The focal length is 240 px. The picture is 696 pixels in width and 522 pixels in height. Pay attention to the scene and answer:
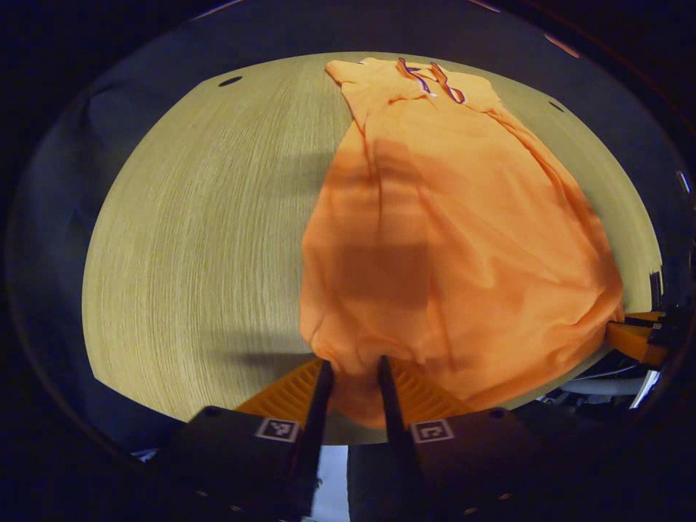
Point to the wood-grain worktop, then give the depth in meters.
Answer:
(196, 240), 0.165 meters

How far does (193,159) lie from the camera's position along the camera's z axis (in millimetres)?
201

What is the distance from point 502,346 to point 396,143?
208mm

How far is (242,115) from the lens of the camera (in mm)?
229

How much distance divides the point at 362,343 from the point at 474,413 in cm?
8.4

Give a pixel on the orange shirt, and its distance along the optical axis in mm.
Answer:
(450, 240), 152 mm

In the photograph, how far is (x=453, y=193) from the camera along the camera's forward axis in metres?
0.165

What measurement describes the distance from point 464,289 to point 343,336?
0.087 meters

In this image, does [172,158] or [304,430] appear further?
[172,158]

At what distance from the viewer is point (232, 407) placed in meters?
0.123

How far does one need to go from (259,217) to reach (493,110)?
0.345 meters

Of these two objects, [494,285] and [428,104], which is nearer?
[494,285]

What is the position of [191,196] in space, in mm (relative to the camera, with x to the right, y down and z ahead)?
(-154, -72, 181)

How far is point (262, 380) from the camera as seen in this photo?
0.430 ft

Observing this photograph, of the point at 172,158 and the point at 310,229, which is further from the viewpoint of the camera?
the point at 172,158

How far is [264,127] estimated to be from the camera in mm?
212

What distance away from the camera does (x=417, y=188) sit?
0.547ft

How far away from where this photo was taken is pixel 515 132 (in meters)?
0.196

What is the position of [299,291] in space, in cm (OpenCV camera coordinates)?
(-3.2, 2.3, 15.1)
